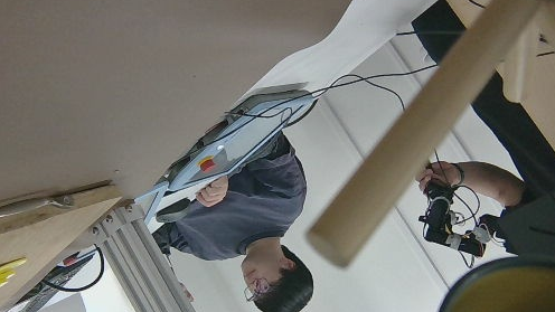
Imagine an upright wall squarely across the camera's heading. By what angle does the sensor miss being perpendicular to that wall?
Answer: Roughly 81 degrees
